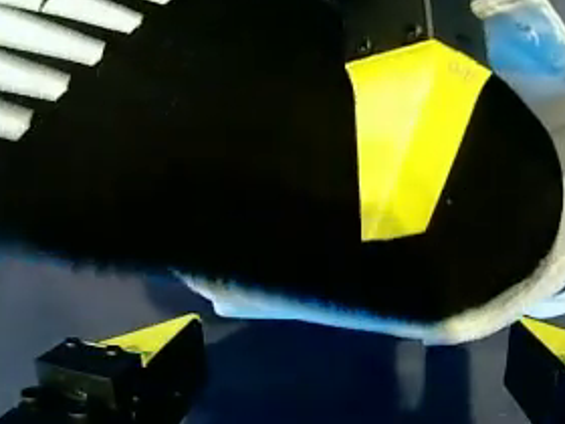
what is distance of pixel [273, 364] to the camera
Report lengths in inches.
7.7

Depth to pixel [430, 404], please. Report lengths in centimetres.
18.3

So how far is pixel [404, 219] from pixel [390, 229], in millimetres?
3

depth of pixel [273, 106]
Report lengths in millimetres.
70

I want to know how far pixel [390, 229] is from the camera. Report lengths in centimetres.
7.9

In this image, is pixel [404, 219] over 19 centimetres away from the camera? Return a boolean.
False

